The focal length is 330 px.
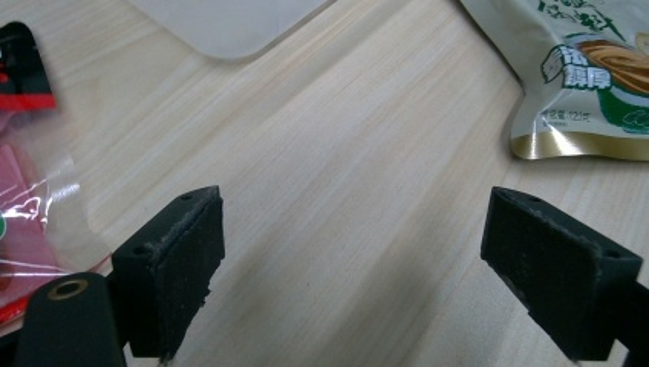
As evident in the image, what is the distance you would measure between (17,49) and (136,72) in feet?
0.17

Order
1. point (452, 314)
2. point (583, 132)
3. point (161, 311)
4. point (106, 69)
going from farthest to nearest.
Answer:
point (106, 69), point (583, 132), point (452, 314), point (161, 311)

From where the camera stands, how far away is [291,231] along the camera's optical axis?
0.12 metres

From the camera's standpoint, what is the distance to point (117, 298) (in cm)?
6.3

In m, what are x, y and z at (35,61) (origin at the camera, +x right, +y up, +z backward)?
(-0.129, 0.055, -0.147)

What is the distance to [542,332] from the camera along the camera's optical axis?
113 millimetres

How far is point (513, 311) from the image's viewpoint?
0.379 ft

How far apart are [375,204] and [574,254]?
0.237ft

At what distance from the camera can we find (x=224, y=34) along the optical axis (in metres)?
0.17

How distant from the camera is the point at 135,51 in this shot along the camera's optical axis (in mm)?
161

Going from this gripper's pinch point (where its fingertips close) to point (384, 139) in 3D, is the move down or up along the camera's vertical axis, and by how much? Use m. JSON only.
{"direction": "up", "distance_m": 0.027}

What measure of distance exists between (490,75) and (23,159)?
0.690 ft

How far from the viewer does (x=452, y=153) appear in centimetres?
14.4

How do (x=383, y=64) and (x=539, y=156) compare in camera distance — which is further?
(x=383, y=64)

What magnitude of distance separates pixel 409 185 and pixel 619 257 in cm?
7.9

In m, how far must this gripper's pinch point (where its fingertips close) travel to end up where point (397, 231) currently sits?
0.03

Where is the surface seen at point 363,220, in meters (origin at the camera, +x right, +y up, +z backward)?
(0.015, -0.014, -0.128)

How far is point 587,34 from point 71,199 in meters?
0.24

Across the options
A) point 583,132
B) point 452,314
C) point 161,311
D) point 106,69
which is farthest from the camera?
point 106,69

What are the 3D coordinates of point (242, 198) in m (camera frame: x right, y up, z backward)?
(-0.032, -0.006, -0.130)

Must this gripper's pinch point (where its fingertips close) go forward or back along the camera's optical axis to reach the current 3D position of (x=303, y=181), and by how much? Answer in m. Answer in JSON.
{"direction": "forward", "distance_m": 0.021}

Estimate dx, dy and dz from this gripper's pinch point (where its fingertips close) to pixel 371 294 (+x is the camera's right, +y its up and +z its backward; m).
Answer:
(0.007, -0.031, -0.003)

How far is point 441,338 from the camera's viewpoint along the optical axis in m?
0.11

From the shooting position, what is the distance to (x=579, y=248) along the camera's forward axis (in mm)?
65

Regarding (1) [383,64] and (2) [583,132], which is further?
(1) [383,64]

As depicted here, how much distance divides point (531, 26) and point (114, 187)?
193 millimetres

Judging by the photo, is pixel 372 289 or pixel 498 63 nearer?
pixel 372 289
